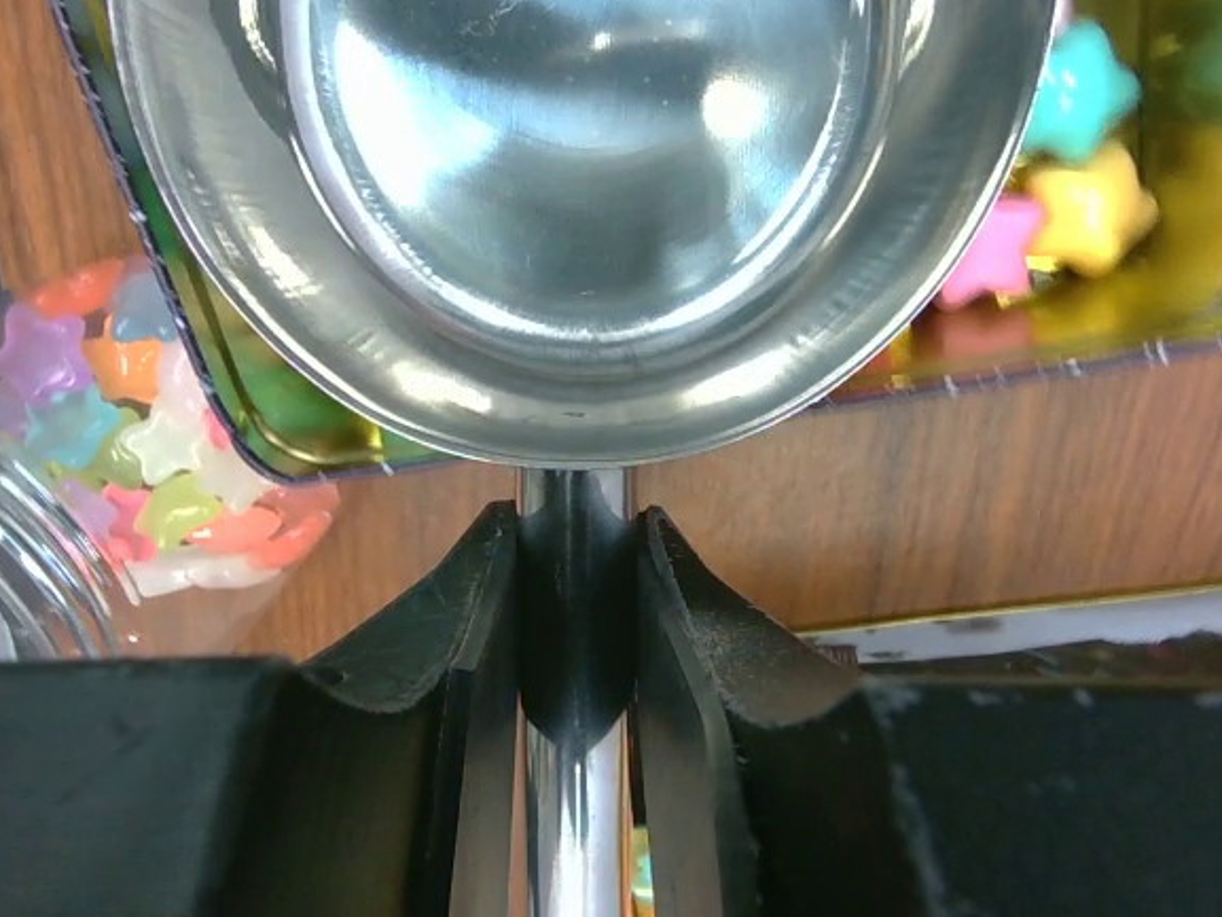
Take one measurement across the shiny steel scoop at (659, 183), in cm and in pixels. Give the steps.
Actual size ≈ 11.2 cm
Endpoints: (159, 183), (1000, 183)
Size in pixels = 1000 − 159 = 841 px
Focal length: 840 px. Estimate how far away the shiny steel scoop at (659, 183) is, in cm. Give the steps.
Depth = focal length × actual size ÷ size in pixels = 840 × 11.2 ÷ 841 = 11.2 cm
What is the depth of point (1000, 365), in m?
0.134
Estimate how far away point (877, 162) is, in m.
0.122
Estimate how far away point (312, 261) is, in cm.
11.5
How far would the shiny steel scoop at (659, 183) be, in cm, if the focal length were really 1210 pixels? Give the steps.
Depth = focal length × actual size ÷ size in pixels = 1210 × 11.2 ÷ 841 = 16.1 cm
